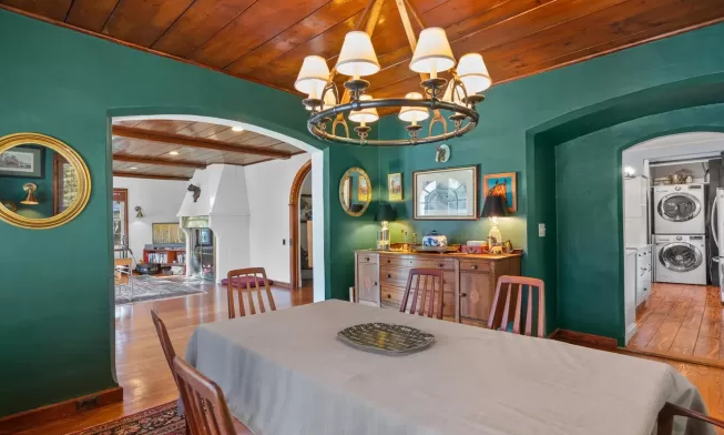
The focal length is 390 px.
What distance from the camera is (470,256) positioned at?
3.36m

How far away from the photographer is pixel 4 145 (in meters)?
2.29

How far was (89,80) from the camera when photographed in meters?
2.60

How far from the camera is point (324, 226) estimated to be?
425cm

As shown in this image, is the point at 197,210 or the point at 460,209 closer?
the point at 460,209

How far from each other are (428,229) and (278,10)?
106 inches

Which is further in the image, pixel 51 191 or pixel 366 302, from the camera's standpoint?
pixel 366 302

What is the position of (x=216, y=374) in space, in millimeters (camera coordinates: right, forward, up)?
(-658, 1725, -711)

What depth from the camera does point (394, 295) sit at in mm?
3849

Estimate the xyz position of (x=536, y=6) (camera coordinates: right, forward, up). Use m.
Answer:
(1.03, 2.33, 1.25)

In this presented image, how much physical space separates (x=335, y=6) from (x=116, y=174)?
8.96m

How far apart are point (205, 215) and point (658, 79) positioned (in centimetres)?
753

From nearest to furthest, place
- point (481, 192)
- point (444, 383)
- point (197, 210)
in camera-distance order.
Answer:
point (444, 383)
point (481, 192)
point (197, 210)

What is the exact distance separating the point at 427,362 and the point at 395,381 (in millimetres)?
224

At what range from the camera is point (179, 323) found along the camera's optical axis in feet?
15.3

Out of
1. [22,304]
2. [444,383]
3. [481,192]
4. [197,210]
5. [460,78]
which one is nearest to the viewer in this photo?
[444,383]

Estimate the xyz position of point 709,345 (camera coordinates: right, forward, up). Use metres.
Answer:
(3.36, 3.74, -1.24)

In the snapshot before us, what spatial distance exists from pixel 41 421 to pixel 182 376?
2337mm

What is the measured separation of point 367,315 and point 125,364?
2536mm

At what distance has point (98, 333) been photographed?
2599mm

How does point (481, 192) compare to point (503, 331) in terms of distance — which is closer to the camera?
point (503, 331)

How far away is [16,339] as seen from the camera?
2304 mm

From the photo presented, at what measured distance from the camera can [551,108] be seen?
336cm
